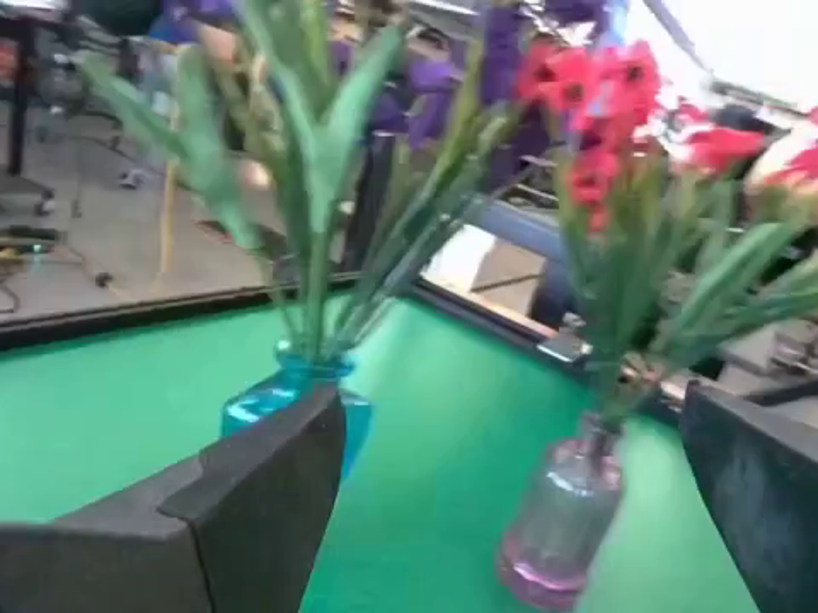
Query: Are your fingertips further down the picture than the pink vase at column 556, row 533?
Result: No
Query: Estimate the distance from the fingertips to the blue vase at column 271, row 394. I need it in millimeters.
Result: 243 millimeters
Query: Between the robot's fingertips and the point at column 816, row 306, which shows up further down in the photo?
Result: The robot's fingertips
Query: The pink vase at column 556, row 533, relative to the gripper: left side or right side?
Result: Right
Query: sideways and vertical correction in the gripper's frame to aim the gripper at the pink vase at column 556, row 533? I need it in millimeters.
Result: Right by 46 millimeters, then down by 203 millimeters
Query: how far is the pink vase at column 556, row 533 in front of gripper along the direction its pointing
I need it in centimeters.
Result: 19.2 centimeters
